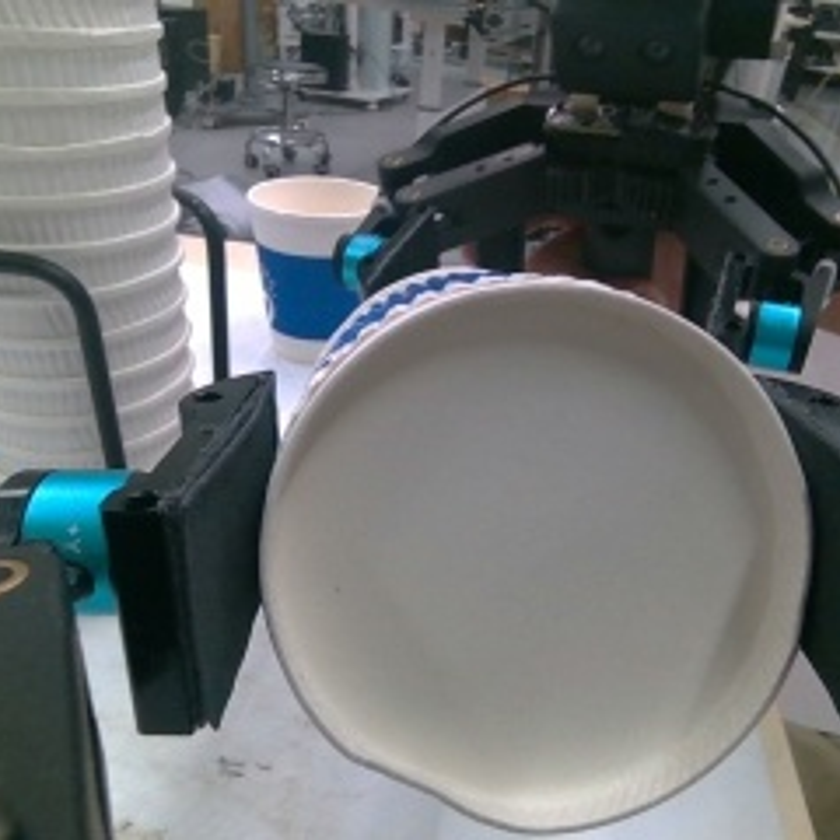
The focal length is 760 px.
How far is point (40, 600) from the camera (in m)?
0.064
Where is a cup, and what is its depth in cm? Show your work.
Location: (299, 278)
Opposite edges: (282, 354), (316, 176)
Span in pixels = sqrt((316 - 282)^2 + (354 - 176)^2) = 181 px
True span: about 10.8 cm
Depth = focal length * true span / span in pixels = 760 * 10.8 / 181 = 45.3 cm
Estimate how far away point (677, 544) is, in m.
0.088
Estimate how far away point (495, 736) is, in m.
0.090
